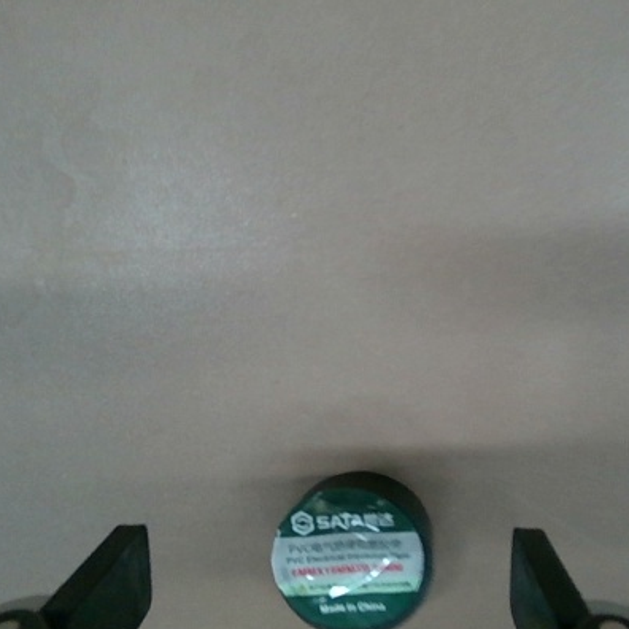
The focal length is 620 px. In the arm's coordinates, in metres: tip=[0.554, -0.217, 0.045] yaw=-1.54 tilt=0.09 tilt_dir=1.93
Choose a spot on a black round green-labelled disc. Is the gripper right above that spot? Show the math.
Black round green-labelled disc: at (353, 553)
Where the gripper would land: (345, 518)
Gap right in the image ≈ 0.003 m
Gap up in the image ≈ -0.012 m
Image right, in the arm's axes = (cos(yaw), sin(yaw)) = (cos(-1.54), sin(-1.54)) = (0.031, -1.000)
Image up, in the arm's axes = (-sin(yaw), cos(yaw)) = (1.000, 0.031)
Move = gap right · image right + gap up · image up = 0.003 · (0.031, -1.000) + (-0.012) · (1.000, 0.031) = (-0.012, -0.003) m
Target = tip + move = (0.554, -0.217) + (-0.012, -0.003) = (0.542, -0.220) m
Length of the move = √((-0.012)² + (-0.003)²) = 0.012 m
Lined up (within 0.02 m)? 0.012 < 0.02, so yes
